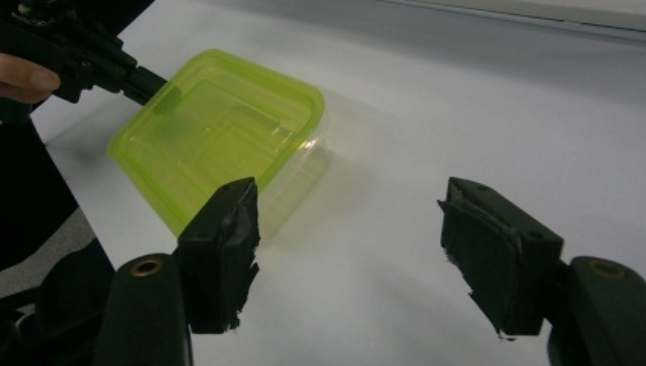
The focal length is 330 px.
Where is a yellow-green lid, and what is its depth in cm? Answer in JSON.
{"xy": [221, 128], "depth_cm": 27.1}
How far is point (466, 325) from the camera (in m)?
0.15
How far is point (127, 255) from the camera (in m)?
0.25
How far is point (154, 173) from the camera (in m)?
0.23
